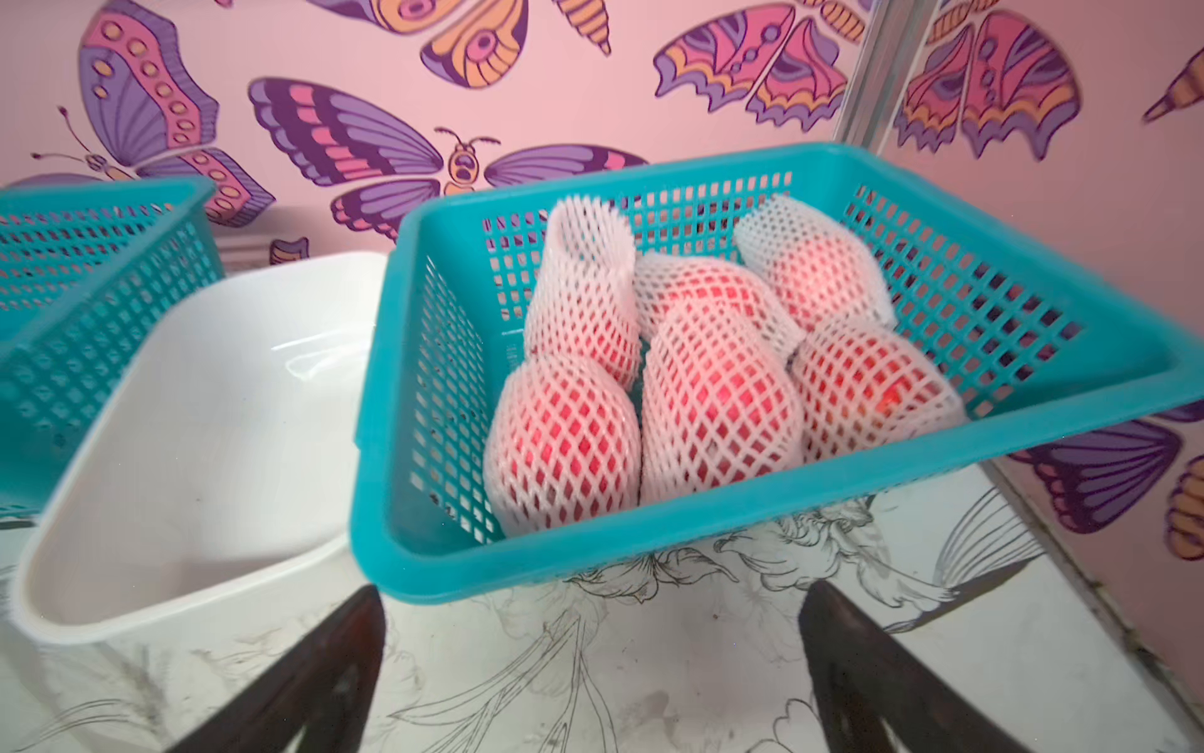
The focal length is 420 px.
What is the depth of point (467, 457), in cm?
22.6
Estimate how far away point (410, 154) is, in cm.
41.9
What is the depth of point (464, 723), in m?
0.188
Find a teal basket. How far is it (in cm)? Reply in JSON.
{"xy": [717, 528], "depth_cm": 13.5}
